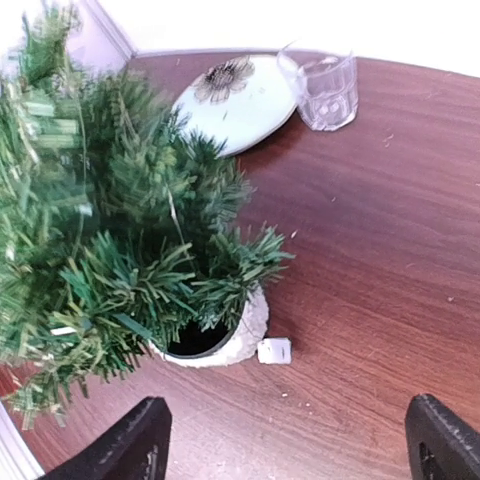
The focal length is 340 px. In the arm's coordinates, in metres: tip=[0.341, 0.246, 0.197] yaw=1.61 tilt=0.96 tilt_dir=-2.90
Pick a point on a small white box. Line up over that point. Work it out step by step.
Small white box: at (274, 350)
Going straight down, the gripper lands at: (354, 412)
Gap right in the image: about -0.057 m
Gap up in the image: about 0.052 m
Image right, in the arm's axes = (cos(yaw), sin(yaw)) = (cos(1.61), sin(1.61)) = (-0.039, 0.999)
Image up, in the arm's axes = (-sin(yaw), cos(yaw)) = (-0.999, -0.039)
Move = gap right * image right + gap up * image up = -0.057 * (-0.039, 0.999) + 0.052 * (-0.999, -0.039) = (-0.050, -0.059) m
Target = tip + move = (0.341, 0.246) + (-0.050, -0.059) = (0.291, 0.187) m
Distance to move = sqrt((-0.050)^2 + (-0.059)^2) = 0.077 m
Lined up before the move (within 0.02 m)? 0.077 >= 0.02, so no
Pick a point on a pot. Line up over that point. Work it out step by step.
Pot: at (236, 345)
Going straight down, the gripper lands at: (354, 412)
Gap right in the image: about -0.075 m
Gap up in the image: about 0.051 m
Image right, in the arm's axes = (cos(yaw), sin(yaw)) = (cos(1.61), sin(1.61)) = (-0.039, 0.999)
Image up, in the arm's axes = (-sin(yaw), cos(yaw)) = (-0.999, -0.039)
Move = gap right * image right + gap up * image up = -0.075 * (-0.039, 0.999) + 0.051 * (-0.999, -0.039) = (-0.048, -0.077) m
Target = tip + move = (0.341, 0.246) + (-0.048, -0.077) = (0.293, 0.169) m
Distance to move = sqrt((-0.048)^2 + (-0.077)^2) = 0.091 m
Lined up before the move (within 0.02 m)? 0.091 >= 0.02, so no
